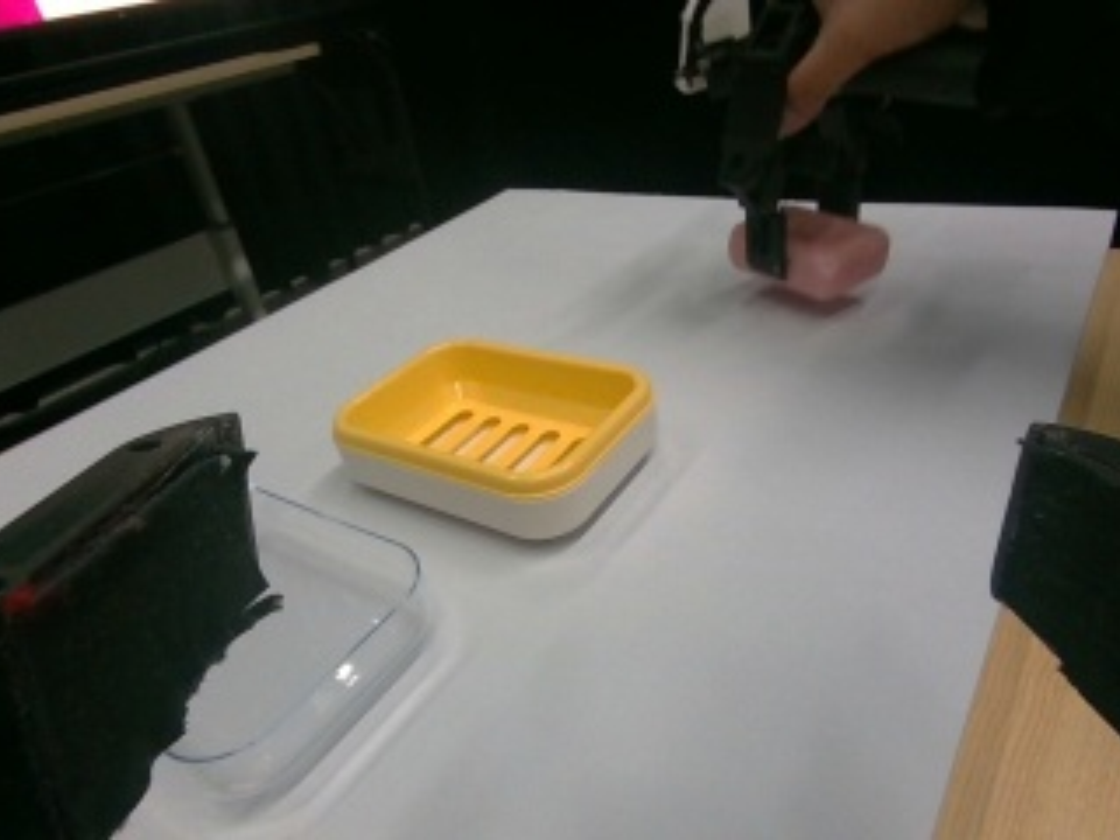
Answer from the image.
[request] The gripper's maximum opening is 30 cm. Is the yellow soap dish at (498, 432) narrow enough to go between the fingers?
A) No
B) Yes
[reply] B
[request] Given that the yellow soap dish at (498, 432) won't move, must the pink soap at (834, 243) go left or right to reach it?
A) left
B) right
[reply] A
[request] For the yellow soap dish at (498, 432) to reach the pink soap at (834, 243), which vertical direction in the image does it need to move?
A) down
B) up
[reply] B
